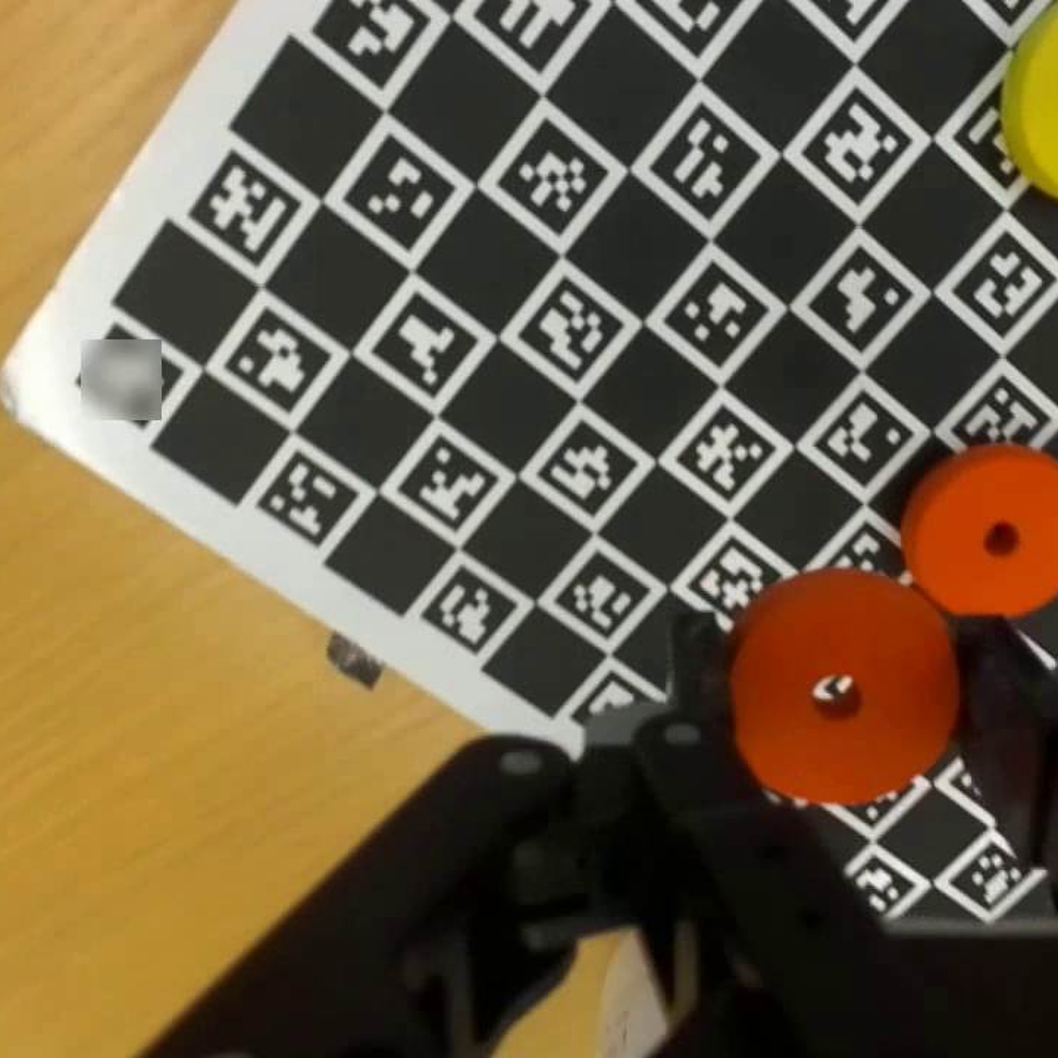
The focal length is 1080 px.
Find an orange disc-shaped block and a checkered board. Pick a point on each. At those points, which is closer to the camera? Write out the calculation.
Orange disc-shaped block: pixel (841, 673), depth ≈ 16.2 cm
Checkered board: pixel (592, 274), depth ≈ 20.4 cm
Compare the depths: 16.2 < 20.4
Answer: orange disc-shaped block
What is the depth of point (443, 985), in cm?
9.5
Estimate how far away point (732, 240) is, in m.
0.20
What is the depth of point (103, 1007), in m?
0.30
